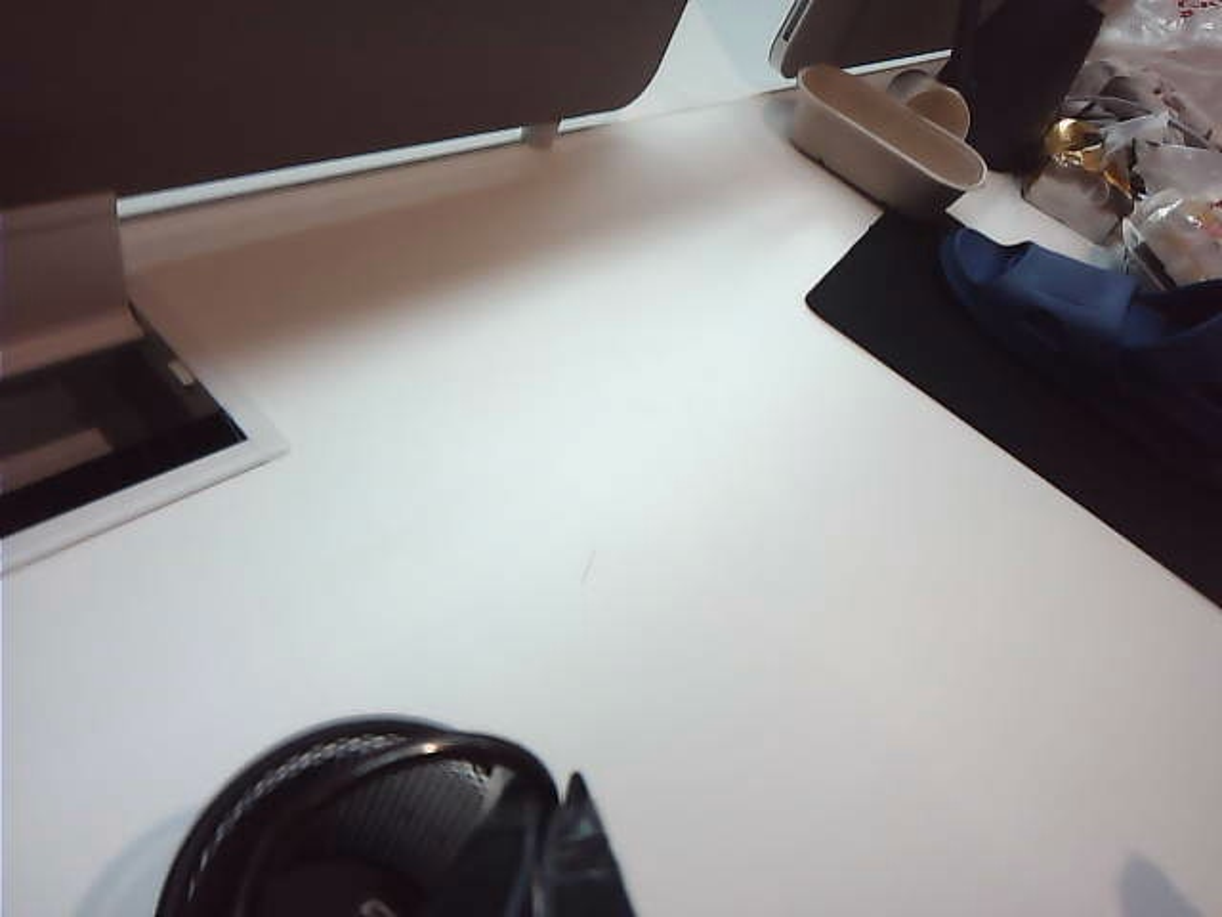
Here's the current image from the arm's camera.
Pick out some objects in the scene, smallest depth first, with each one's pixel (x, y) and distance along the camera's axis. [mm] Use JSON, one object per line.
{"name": "dark desk divider panel", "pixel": [119, 96], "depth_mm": 366}
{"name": "black desk mat", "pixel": [890, 297], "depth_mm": 682}
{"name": "beige plastic container", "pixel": [905, 161], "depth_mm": 747}
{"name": "clear plastic bag", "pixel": [1173, 235], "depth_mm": 835}
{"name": "beige plastic container", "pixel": [919, 90], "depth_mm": 863}
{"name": "clear plastic bag", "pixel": [1161, 167], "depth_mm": 946}

